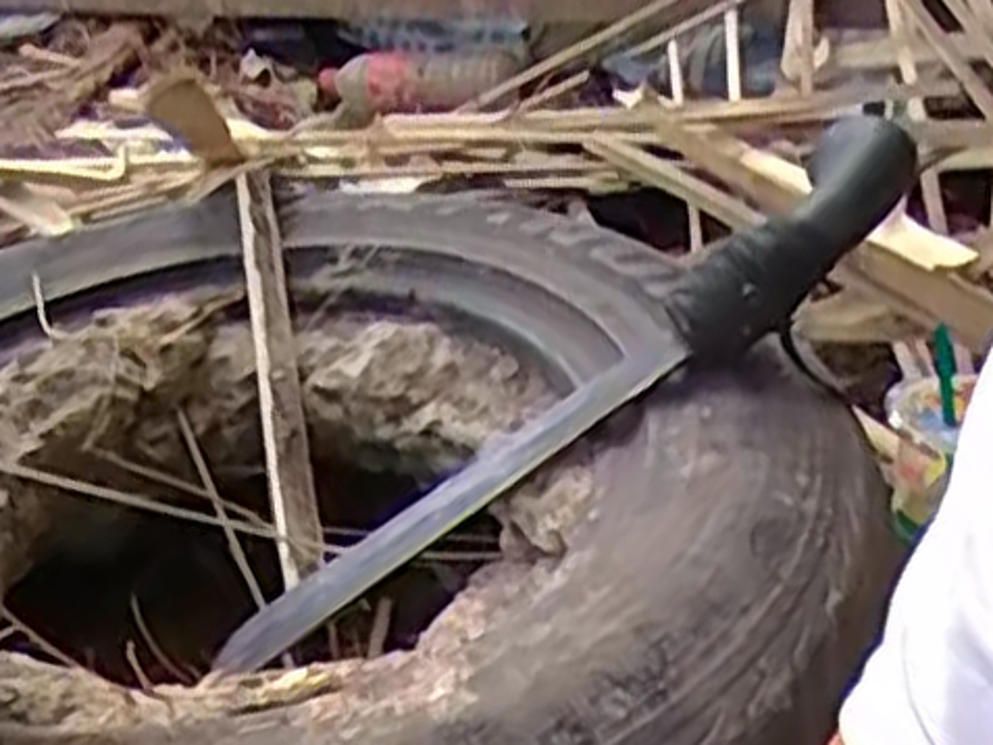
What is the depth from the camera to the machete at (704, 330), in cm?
64.7
